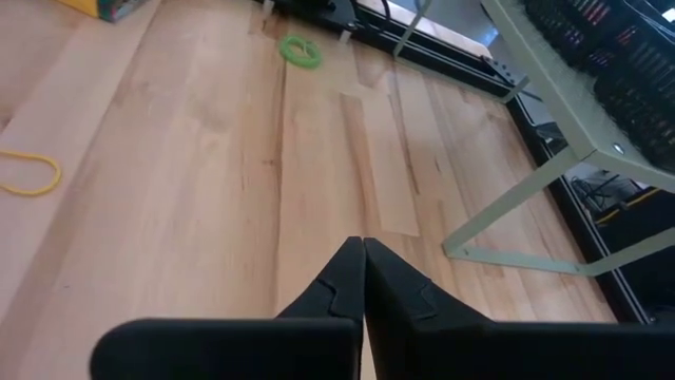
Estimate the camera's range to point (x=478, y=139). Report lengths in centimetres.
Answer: ~47.6 centimetres.
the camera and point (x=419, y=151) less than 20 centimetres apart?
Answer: Nope.
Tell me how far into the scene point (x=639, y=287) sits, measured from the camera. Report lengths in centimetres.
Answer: ~182.5 centimetres.
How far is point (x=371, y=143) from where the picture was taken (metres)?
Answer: ~0.371 metres.
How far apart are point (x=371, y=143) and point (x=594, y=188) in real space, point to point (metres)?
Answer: ~2.773 metres.
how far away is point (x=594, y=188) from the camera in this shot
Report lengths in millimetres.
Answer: ~2449 millimetres.
